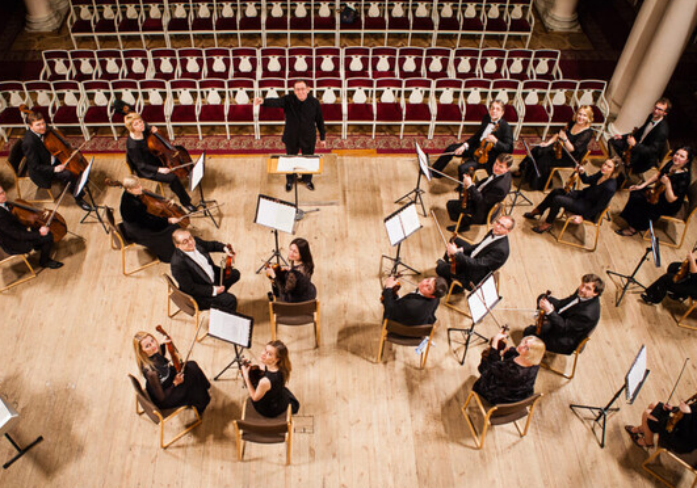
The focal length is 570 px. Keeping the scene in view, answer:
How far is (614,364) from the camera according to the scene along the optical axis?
20.3 ft

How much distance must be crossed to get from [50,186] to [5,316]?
188 centimetres

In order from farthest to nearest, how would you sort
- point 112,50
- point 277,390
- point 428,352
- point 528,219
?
1. point 112,50
2. point 528,219
3. point 428,352
4. point 277,390

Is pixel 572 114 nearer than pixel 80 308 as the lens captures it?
No

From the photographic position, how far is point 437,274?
6.66 metres

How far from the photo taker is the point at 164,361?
5.14 metres

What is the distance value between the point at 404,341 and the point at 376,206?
2558 millimetres

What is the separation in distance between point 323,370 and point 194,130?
4.99 metres

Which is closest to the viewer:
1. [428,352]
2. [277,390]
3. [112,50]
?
[277,390]

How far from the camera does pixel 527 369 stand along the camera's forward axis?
499 centimetres

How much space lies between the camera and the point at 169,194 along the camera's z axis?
7.81 m

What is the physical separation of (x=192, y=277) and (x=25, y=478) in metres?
2.37

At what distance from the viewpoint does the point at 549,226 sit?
744cm

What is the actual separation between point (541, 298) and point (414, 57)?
17.3ft

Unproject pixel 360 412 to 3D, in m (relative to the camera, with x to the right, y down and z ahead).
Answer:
(0.12, 1.68, 5.64)

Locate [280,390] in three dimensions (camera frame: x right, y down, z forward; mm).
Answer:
(-582, 1246, 4799)

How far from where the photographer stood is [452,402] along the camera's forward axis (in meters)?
5.79

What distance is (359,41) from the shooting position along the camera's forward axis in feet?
36.8

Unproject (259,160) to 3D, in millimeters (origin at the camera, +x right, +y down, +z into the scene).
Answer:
(-1319, -1228, 8363)

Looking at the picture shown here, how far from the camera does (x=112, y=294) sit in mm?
6549

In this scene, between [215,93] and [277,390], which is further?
[215,93]

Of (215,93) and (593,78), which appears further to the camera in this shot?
(593,78)

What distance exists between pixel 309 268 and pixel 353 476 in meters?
2.06
